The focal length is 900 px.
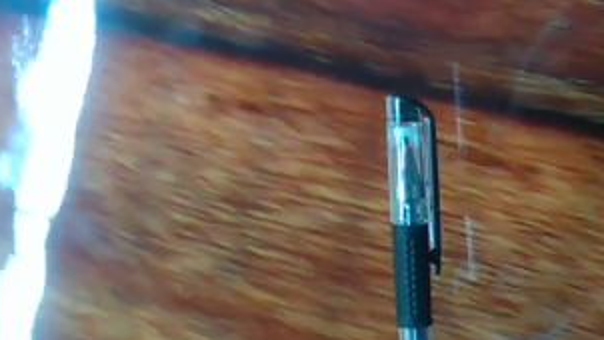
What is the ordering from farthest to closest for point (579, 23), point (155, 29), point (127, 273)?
1. point (127, 273)
2. point (155, 29)
3. point (579, 23)

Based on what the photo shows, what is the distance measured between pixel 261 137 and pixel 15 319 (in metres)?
0.130

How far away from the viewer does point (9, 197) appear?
370mm

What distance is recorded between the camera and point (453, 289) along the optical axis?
0.324 m

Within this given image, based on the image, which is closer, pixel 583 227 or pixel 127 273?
pixel 583 227

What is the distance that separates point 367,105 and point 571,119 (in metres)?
0.072

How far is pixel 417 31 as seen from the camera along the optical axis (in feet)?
1.022

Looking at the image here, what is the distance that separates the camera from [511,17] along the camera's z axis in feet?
0.987

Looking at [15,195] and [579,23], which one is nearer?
[579,23]

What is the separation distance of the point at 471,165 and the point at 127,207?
13.3 cm

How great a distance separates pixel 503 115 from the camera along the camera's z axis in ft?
1.008

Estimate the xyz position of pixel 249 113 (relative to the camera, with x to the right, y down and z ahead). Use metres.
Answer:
(-0.019, -0.020, 0.335)

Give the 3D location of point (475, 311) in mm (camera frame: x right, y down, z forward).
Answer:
(63, 51, 323)

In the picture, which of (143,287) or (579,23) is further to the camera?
(143,287)

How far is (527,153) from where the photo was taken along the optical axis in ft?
1.008

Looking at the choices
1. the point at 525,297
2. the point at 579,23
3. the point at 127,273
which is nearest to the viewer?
the point at 579,23

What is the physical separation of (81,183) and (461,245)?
14.7 centimetres

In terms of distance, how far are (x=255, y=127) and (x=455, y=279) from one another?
0.091m

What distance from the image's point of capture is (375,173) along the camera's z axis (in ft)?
1.065

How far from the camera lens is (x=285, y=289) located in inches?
13.53

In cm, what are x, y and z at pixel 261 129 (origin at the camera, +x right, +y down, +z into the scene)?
(-1.5, -1.5, 33.5)

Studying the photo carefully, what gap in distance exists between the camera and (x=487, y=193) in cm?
31.4

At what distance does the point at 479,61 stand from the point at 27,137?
174mm
